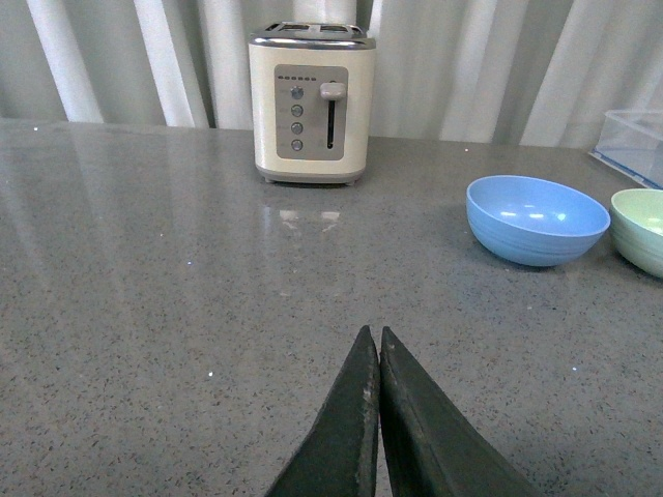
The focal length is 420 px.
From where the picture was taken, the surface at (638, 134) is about sixty-four centimetres away.
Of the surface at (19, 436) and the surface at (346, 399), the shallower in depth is the surface at (346, 399).
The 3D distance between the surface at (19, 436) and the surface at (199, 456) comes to eleven centimetres.
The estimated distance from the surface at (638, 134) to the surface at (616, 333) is forty-seven centimetres.
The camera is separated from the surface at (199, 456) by twenty-three centimetres.
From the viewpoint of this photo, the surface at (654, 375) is twenty-nine centimetres away.
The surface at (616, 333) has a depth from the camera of thirty-three centimetres.
